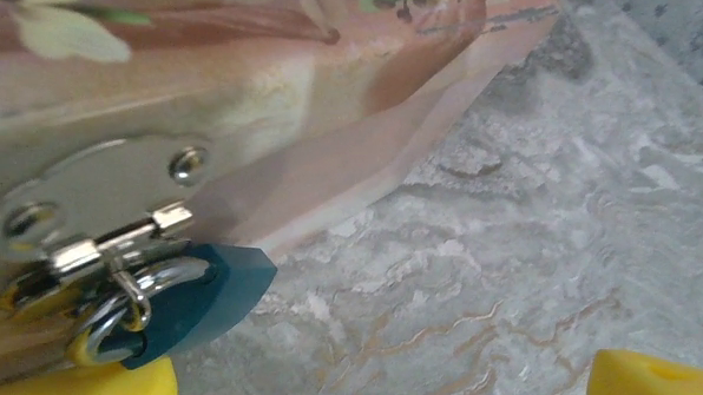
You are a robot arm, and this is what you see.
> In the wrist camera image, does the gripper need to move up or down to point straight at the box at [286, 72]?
up
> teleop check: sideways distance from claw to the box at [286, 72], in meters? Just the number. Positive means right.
-0.013
